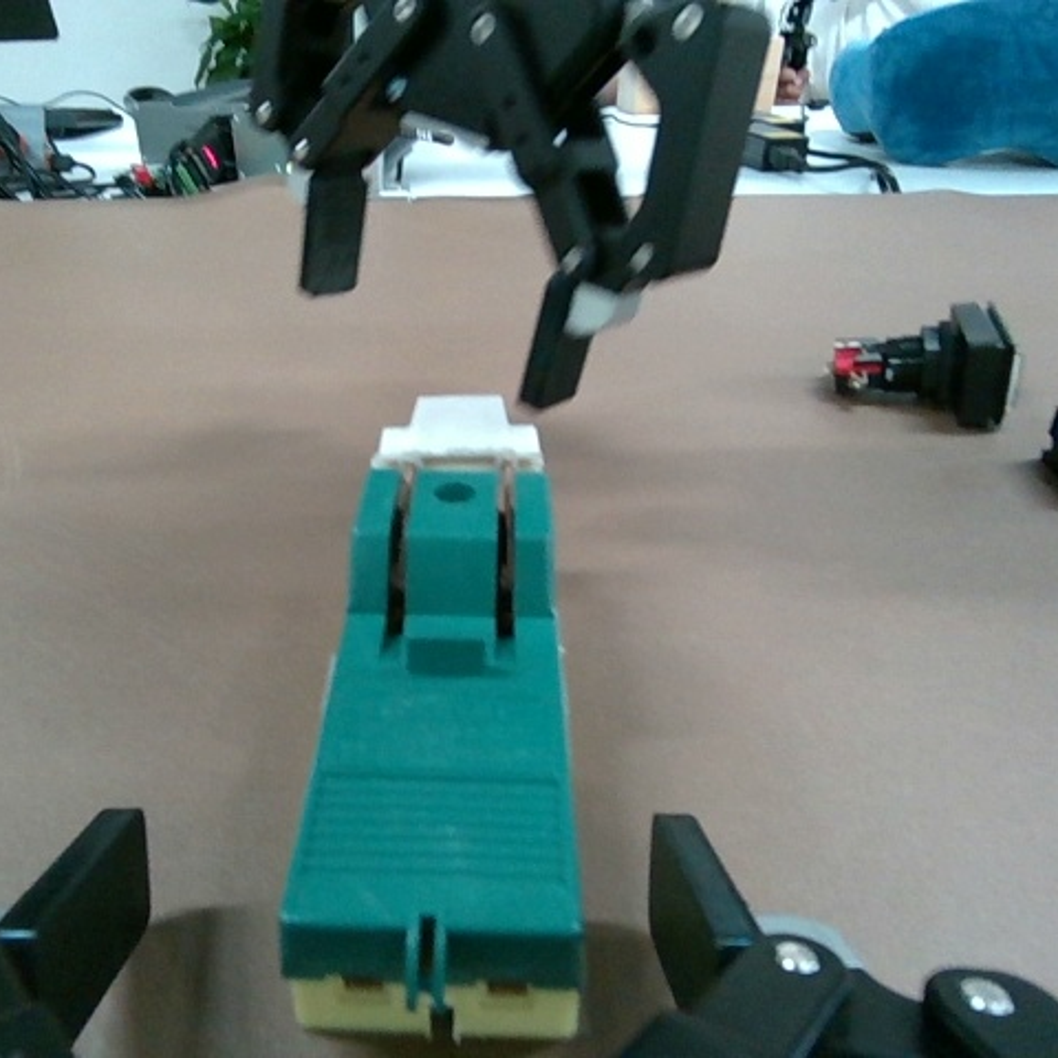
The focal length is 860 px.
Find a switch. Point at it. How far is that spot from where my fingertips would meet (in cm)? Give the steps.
Where the fingertips would meet: pixel (398, 861), depth ≈ 16.4 cm
Switch: pixel (441, 752), depth ≈ 14.3 cm
Ahead = object depth − fingertip depth = 14.3 − 16.4 = -2.1 cm
Right of the fingertips ≈ 0.9 cm
Down from the fingertips ≈ -2.6 cm
Straight-line distance = √(ahead² + right² + down²) = √((-2.1)² + 0.9² + (-2.6)²) = 3.5 cm
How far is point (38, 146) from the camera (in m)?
0.77
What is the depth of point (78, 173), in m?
0.77
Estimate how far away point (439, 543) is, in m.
0.17
